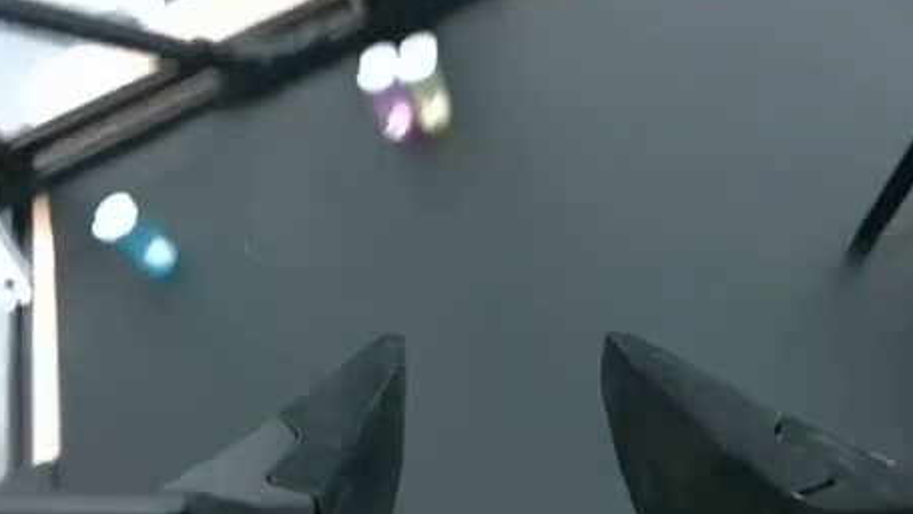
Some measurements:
Forward gap along the tool axis between gripper tips and the blue bottle at (123, 229)? (Unit: millimetres) No need to be exact.
Answer: 307
Checking alignment with the blue bottle at (123, 229): does the arm go left or right?
Answer: left
